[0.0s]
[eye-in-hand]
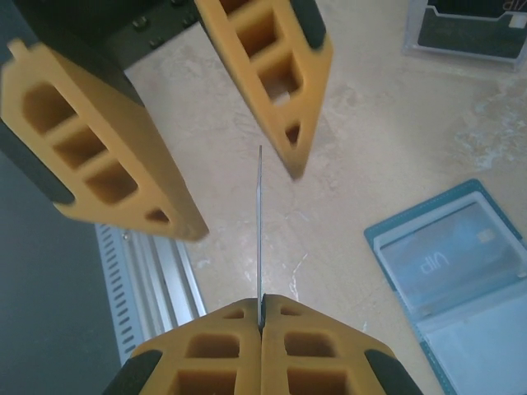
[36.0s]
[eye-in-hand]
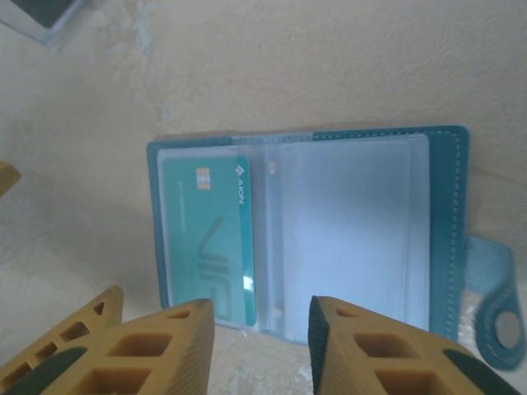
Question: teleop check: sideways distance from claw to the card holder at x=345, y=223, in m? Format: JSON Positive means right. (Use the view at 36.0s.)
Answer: {"right_m": 0.035}

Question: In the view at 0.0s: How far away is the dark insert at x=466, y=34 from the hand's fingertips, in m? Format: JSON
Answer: {"value_m": 0.324}

